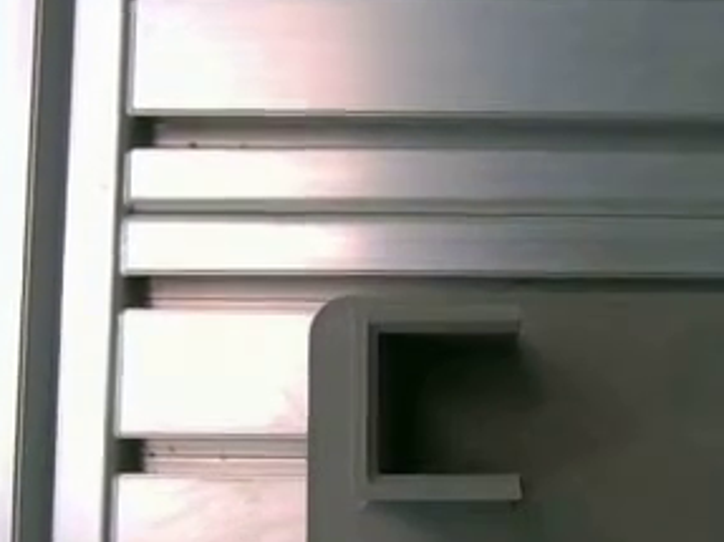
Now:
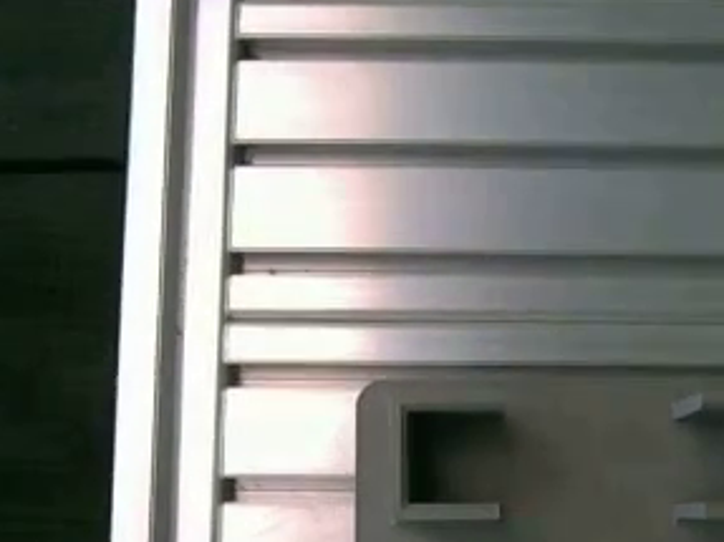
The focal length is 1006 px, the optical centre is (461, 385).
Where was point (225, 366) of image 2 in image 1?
[125, 279]
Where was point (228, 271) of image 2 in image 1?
[129, 142]
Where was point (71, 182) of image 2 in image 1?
hidden
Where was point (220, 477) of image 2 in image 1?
[116, 437]
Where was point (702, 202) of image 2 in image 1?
out of view
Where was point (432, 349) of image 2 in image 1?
[422, 254]
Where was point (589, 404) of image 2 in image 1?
[646, 332]
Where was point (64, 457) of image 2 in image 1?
hidden
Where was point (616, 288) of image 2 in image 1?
[684, 168]
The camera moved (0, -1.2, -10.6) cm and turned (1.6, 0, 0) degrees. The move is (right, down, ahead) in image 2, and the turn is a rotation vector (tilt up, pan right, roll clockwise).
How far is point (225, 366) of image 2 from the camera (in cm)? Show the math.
Match in image 1: (125, 279)
Lens distortion: small
With the camera's turn undone = (125, 279) rotated by (-1.6, 0, 0) degrees = (126, 307)
Shift in x = 126 − 225 = -99 px
Pixels from centre = 126 − 461 = -335 px
Depth = (focal length × move right − pixels from centre × move ahead) / shift = (1006 × 0 − (-335) × (-10.6)) / (-99) = (0 − 3551) / (-99) = -3551 / (-99) = 35.9 cm
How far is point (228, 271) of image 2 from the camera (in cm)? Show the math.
Match in image 1: (129, 142)
Lens distortion: small
With the camera's turn undone = (129, 142) rotated by (-1.6, 0, 0) degrees = (131, 172)
Shift in y = 172 − 271 = -99 px
Pixels from centre = 172 − 385 = -213 px
Depth = (focal length × move down − pixels from centre × move ahead) / shift = (1006 × (-1.2) − (-213) × (-10.6)) / (-99) = (-1207.2 − 2257.8) / (-99) = -3465 / (-99) = 35.0 cm
